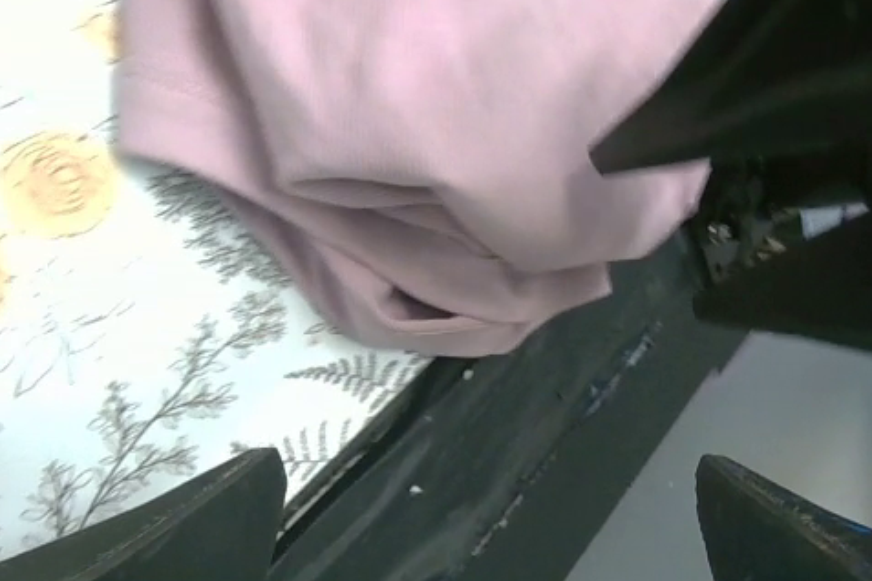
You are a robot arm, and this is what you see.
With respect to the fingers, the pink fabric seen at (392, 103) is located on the left.
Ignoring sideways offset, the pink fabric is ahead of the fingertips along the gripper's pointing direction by 9.9 centimeters.
